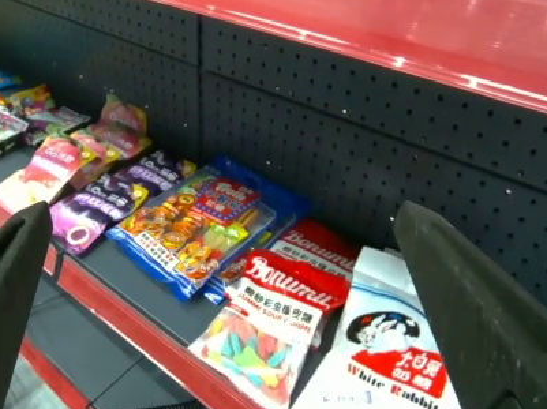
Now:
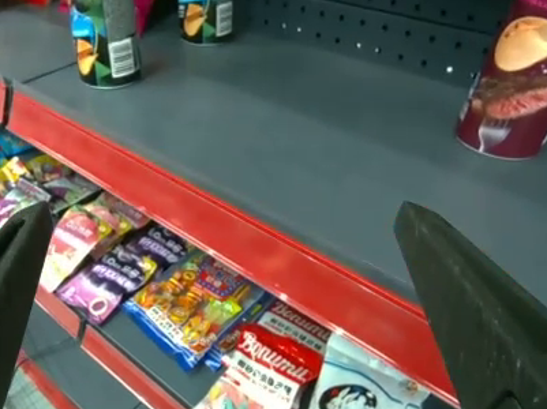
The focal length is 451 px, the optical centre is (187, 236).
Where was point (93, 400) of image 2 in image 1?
[79, 364]
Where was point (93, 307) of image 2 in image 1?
[72, 236]
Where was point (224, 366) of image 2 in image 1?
[228, 298]
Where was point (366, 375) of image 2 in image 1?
[404, 301]
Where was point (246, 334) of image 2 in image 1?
[254, 260]
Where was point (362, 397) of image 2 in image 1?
[401, 325]
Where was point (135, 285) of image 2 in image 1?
[123, 213]
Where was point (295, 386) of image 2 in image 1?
[317, 313]
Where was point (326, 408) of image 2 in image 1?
[356, 338]
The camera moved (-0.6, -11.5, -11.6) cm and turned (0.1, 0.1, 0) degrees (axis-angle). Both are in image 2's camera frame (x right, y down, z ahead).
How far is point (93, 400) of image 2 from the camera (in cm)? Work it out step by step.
In image 1: (79, 364)
Lens distortion: small
With the camera's turn undone = (79, 364) rotated by (-0.1, -0.1, 0) degrees = (78, 365)
Shift in y = 365 − 400 = -35 px
Pixels from centre = 365 − 236 = 129 px
Depth = (focal length × move down − pixels from centre × move ahead) ÷ shift = (451 × (-11.5) − 129 × (-11.6)) ÷ (-35) = (-5186.5 − (-1496.4)) ÷ (-35) = -3690.1 ÷ (-35) = 105.4 cm
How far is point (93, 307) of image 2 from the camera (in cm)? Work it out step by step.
In image 1: (72, 236)
Lens distortion: small
With the camera's turn undone = (72, 236) rotated by (-0.1, -0.1, 0) degrees = (71, 237)
Shift in y = 237 − 307 = -70 px
Pixels from centre = 237 − 236 = 1 px
Depth = (focal length × move down − pixels from centre × move ahead) ÷ shift = (451 × (-11.5) − 1 × (-11.6)) ÷ (-70) = (-5186.5 − (-11.6)) ÷ (-70) = -5174.9 ÷ (-70) = 73.9 cm
